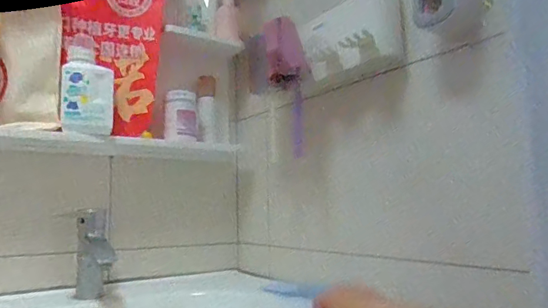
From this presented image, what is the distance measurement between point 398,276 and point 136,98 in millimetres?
572

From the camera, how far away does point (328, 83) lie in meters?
0.78

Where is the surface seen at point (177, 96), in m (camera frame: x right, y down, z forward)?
(-0.196, -0.116, 0.920)

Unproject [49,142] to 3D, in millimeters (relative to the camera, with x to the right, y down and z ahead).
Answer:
(-386, -20, 780)

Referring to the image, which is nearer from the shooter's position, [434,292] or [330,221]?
[434,292]

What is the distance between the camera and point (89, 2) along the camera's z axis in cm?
84.3

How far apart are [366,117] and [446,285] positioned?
0.956ft

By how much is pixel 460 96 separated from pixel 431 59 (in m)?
0.07

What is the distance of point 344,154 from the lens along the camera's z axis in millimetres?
817

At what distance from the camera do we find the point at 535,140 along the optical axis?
1.820 ft

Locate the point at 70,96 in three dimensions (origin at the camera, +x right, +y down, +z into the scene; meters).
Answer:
(-0.352, -0.099, 0.785)

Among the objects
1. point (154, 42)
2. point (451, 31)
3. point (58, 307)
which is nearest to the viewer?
point (451, 31)

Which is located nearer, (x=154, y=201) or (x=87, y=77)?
(x=87, y=77)

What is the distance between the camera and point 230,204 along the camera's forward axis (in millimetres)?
1058

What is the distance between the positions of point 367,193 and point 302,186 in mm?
132

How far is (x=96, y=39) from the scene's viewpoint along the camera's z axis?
0.85 meters

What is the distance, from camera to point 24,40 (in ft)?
2.59

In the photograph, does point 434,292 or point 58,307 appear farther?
point 58,307

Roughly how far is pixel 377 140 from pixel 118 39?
519 millimetres

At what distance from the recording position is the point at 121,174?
921mm

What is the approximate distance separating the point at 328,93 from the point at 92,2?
1.546 ft

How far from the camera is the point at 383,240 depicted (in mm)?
802

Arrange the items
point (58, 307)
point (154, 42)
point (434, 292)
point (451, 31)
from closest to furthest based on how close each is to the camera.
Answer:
1. point (451, 31)
2. point (434, 292)
3. point (58, 307)
4. point (154, 42)
